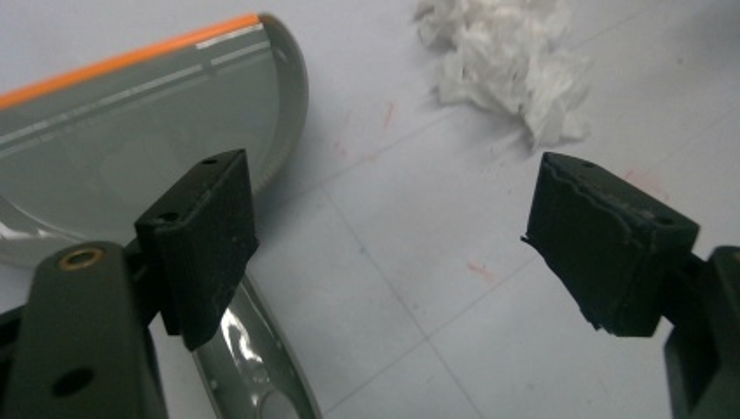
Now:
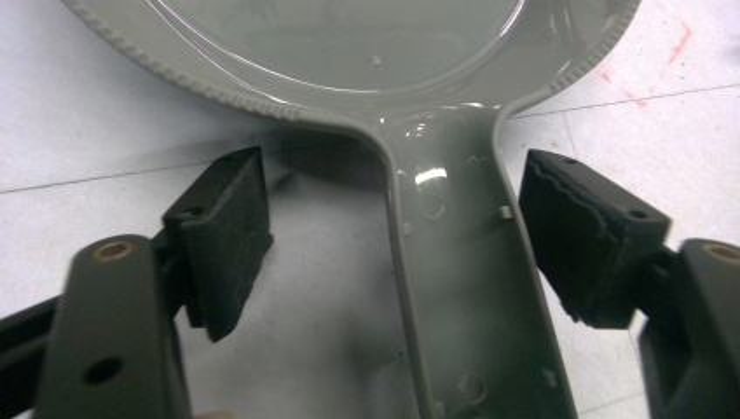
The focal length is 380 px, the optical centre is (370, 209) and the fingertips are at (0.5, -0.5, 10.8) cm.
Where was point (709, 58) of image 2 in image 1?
[410, 115]
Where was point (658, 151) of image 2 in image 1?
[392, 183]
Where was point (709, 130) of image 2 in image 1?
[423, 157]
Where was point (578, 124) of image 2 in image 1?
[333, 188]
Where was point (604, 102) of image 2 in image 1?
[346, 167]
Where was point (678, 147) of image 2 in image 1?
[405, 176]
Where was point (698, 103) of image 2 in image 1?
[411, 144]
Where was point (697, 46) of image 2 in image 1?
[400, 111]
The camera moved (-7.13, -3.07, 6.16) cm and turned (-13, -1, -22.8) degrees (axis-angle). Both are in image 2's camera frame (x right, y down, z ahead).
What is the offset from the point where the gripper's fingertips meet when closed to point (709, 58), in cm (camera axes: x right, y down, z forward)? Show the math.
Match in image 1: (410, 115)
Lens distortion: small
Without the rotation = (410, 115) rotated by (13, 1, 22.8) degrees = (474, 46)
Disparity in x = 474 - 709 = -235 px
Pixels from centre = 474 - 370 = 104 px
Depth = (focal length · move right - pixels from centre · move ahead) / disparity = (380 · (-7.13) - 104 · 6.16) / (-235) = (-2709.4 - 640.64) / (-235) = -3350.04 / (-235) = 14.3 cm
Right of the camera = (x - centre x) · depth / focal length = (709 - 370) · 14.3 / 380 = 12.8 cm
Down from the camera = (y - centre y) · depth / focal length = (58 - 209) · 14.3 / 380 = -5.7 cm
Offset = (right, down, depth) - fingertips = (12.8, -5.7, 14.3) - (0.5, -0.5, 10.8) = (12.3, -5.2, 3.5) cm
Between the fingers? no
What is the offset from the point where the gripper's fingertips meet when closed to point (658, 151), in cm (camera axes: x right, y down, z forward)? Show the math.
Match in image 1: (392, 183)
Lens distortion: small
Without the rotation = (392, 183) rotated by (13, 1, 22.8) degrees = (426, 108)
Disparity in x = 426 - 658 = -232 px
Pixels from centre = 426 - 370 = 56 px
Depth = (focal length · move right - pixels from centre · move ahead) / disparity = (380 · (-7.13) - 56 · 6.16) / (-232) = (-2709.4 - 344.96) / (-232) = -3054.36 / (-232) = 13.2 cm
Right of the camera = (x - centre x) · depth / focal length = (658 - 370) · 13.2 / 380 = 10.0 cm
Down from the camera = (y - centre y) · depth / focal length = (151 - 209) · 13.2 / 380 = -2.0 cm
Offset = (right, down, depth) - fingertips = (10.0, -2.0, 13.2) - (0.5, -0.5, 10.8) = (9.5, -1.5, 2.4) cm
Between the fingers? no
